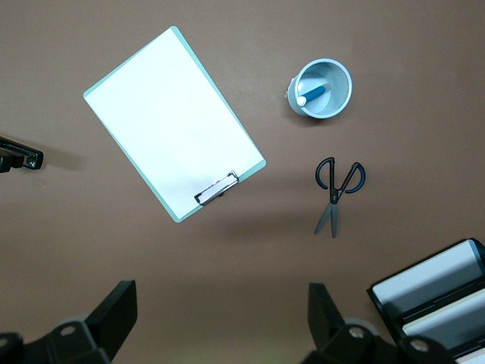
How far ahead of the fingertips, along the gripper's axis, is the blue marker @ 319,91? 35.2 cm
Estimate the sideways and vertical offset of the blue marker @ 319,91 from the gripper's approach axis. right by 14.1 cm / up by 17.6 cm
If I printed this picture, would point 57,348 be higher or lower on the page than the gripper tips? lower
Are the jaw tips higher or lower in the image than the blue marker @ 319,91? lower
